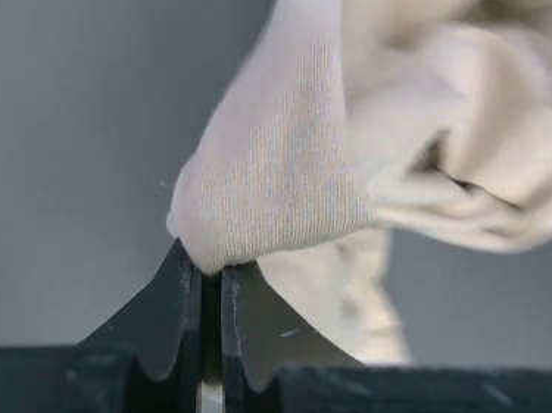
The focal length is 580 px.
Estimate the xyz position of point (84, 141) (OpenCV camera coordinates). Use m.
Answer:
(-0.131, -0.044, 0.381)

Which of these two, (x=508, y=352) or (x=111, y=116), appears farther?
(x=508, y=352)

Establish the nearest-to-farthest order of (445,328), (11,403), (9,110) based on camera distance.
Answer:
(11,403) → (9,110) → (445,328)

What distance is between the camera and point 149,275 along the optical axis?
15.29 inches

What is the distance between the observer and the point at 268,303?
9.8cm

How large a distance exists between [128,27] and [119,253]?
157 millimetres

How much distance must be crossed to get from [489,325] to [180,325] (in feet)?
1.248

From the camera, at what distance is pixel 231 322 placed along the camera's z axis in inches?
3.52

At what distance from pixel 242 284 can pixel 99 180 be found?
0.300 meters

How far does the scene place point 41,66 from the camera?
376 mm

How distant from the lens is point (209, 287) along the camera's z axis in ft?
0.351

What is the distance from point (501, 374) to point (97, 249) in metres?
0.372

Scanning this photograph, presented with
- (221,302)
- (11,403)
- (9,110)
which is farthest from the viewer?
(9,110)

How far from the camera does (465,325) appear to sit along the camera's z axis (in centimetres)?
42.1

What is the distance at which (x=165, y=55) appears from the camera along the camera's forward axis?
38.9cm

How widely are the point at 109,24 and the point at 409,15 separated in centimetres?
19.8

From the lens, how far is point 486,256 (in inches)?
16.72

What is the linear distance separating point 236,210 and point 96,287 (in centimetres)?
29.0

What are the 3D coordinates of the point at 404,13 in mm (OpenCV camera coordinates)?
(75, -113, 341)

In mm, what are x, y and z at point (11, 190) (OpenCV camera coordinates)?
(-180, -11, 373)

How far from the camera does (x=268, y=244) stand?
123 mm

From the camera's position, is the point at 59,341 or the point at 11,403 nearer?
the point at 11,403
